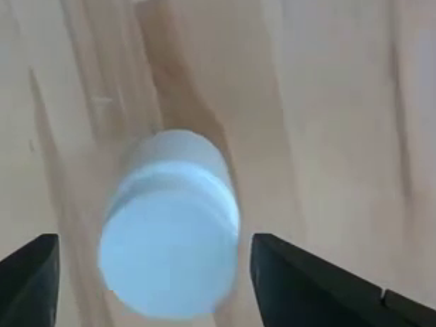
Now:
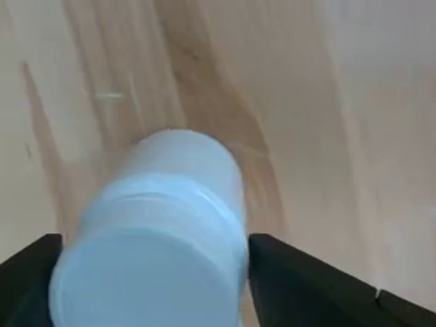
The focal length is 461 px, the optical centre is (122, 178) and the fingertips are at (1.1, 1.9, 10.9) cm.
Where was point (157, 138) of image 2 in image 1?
[163, 137]
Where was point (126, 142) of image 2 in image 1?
[115, 138]
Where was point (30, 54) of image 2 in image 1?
[35, 61]
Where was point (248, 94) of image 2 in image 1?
[212, 101]
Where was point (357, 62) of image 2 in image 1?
[295, 80]
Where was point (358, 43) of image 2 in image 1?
[296, 65]
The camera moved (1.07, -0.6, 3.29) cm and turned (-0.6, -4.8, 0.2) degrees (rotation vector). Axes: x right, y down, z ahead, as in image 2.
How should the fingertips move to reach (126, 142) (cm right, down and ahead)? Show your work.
Match in image 1: (115, 138)
Lens distortion: small
Corrected for the turn = (115, 138) rotated by (0.6, 4.8, -0.2) degrees = (154, 133)
Disparity in x = 154 - 126 = 28 px
Pixels from centre = 154 - 122 = 32 px
Depth = (focal length · move right - pixels from centre · move ahead) / disparity = (461 · 1.07 - 32 · 3.29) / 28 = (493.27 - 105.28) / 28 = 387.99 / 28 = 13.9 cm
Right of the camera = (x - centre x) · depth / focal length = (126 - 122) · 13.9 / 461 = 0.1 cm
Down from the camera = (y - centre y) · depth / focal length = (142 - 178) · 13.9 / 461 = -1.1 cm
Offset = (right, down, depth) - fingertips = (0.1, -1.1, 13.9) - (1.1, 1.9, 10.9) = (-1.0, -3.0, 3.0) cm
Would closing now pinch that exact spot? no
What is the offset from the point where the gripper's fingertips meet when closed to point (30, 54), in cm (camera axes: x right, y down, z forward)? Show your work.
Match in image 1: (35, 61)
Lens distortion: small
Corrected for the turn = (35, 61) rotated by (0.6, 4.8, -0.2) degrees = (74, 58)
Disparity in x = 74 - 30 = 44 px
Pixels from centre = 74 - 122 = -48 px
Depth = (focal length · move right - pixels from centre · move ahead) / disparity = (461 · 1.07 - (-48) · 3.29) / 44 = (493.27 - (-157.92)) / 44 = 651.19 / 44 = 14.8 cm
Right of the camera = (x - centre x) · depth / focal length = (30 - 122) · 14.8 / 461 = -3.0 cm
Down from the camera = (y - centre y) · depth / focal length = (54 - 178) · 14.8 / 461 = -4.0 cm
Offset = (right, down, depth) - fingertips = (-3.0, -4.0, 14.8) - (1.1, 1.9, 10.9) = (-4.1, -5.9, 3.9) cm
Would closing now pinch that exact spot? no
